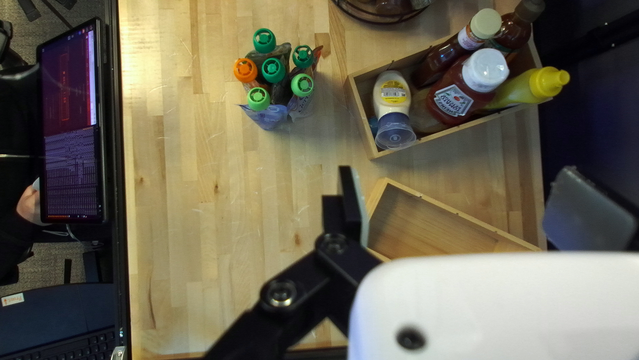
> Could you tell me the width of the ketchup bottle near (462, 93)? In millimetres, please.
roughly 70 millimetres
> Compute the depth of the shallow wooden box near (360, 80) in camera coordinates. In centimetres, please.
roughly 60.7 centimetres
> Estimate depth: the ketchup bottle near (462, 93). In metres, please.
roughly 0.494 metres
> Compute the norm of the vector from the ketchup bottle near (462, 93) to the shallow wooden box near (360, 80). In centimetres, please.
roughly 17.8 centimetres
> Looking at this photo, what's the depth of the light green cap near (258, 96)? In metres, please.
roughly 0.489 metres
